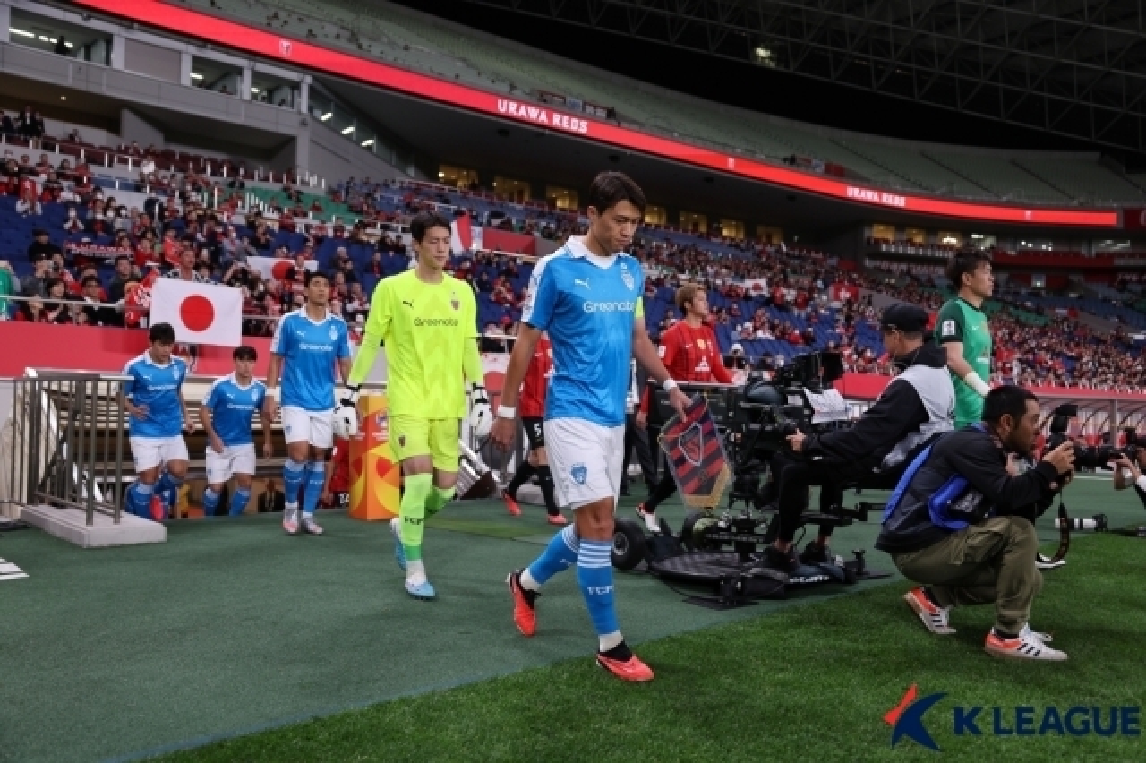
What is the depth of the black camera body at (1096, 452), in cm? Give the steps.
Opposite edges: (1053, 411), (1145, 446)
True size ≈ 41.6 cm
Size in pixels = √((1145 - 1053)² + (446 - 411)²) = 98 px
Focal length ≈ 870 px
Depth = focal length · true size / size in pixels = 870 · 41.6 / 98 = 369.3 cm
